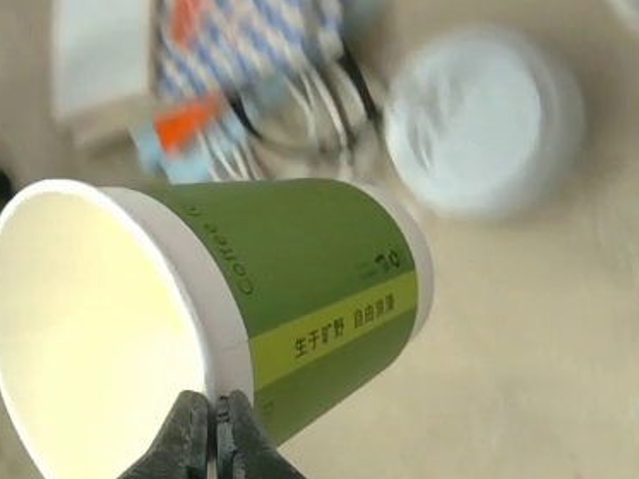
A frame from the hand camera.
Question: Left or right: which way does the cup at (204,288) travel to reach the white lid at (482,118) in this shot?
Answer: right

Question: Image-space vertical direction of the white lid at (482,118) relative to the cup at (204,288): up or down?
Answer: up

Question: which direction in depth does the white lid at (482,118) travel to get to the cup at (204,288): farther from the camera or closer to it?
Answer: closer

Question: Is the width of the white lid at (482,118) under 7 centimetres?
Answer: no

